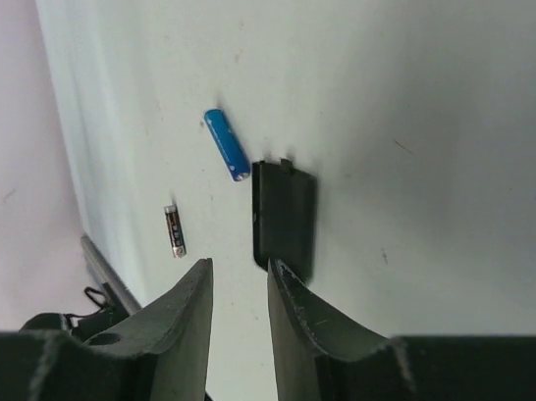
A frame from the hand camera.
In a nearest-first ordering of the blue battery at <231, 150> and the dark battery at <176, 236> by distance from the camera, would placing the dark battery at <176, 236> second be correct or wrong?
correct
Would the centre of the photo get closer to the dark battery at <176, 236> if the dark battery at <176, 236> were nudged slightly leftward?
no
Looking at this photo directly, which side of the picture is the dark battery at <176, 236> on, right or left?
left
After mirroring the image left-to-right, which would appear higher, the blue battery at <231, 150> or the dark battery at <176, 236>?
the blue battery
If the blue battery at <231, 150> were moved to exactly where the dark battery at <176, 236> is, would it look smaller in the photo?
yes
